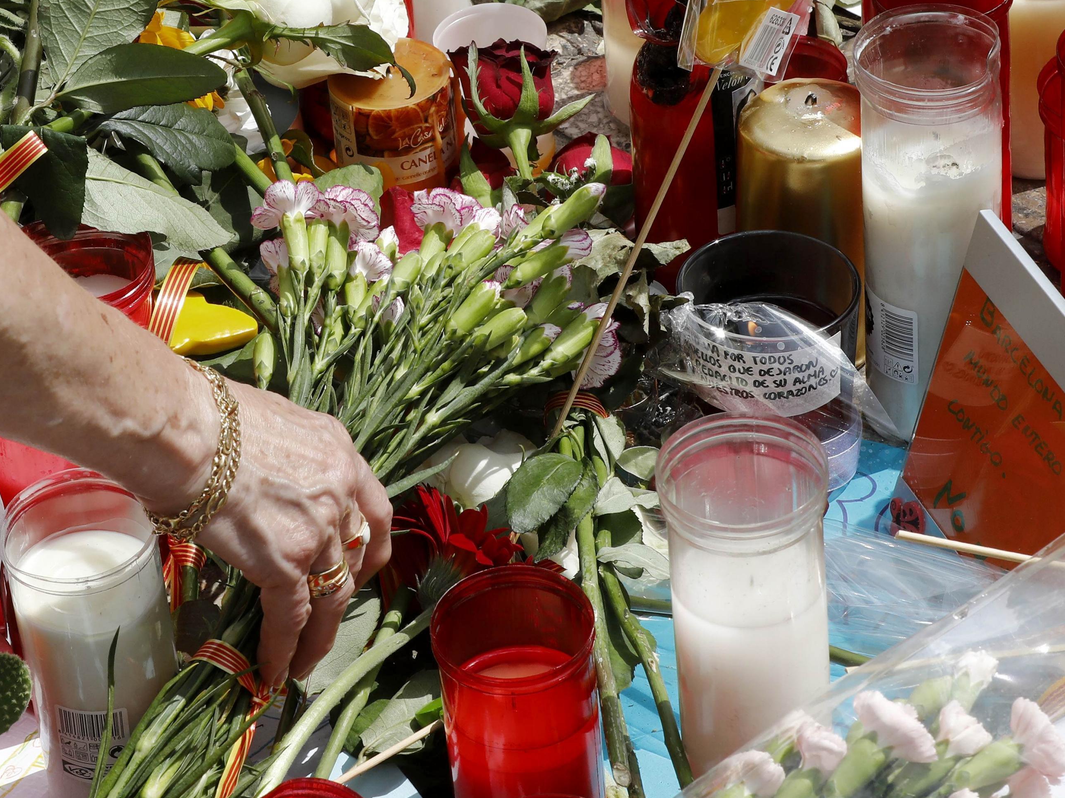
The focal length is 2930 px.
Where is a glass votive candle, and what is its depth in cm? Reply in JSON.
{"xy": [922, 180], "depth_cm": 120.8}
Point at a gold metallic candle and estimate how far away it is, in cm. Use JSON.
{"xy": [802, 164], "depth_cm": 124.6}
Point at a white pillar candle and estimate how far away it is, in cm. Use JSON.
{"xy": [1041, 20], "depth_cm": 133.4}
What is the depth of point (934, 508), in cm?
118.5
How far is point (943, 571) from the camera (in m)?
1.125
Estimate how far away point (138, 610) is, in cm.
108.7
